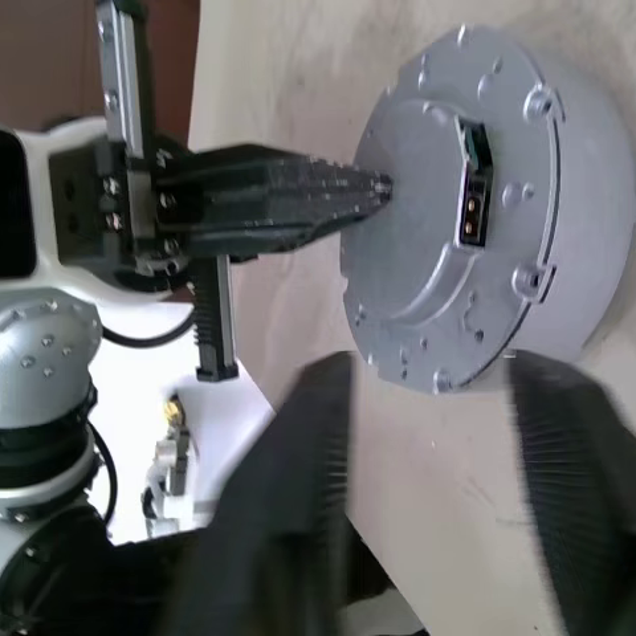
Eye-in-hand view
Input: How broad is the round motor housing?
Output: Roughly 2.4 in.
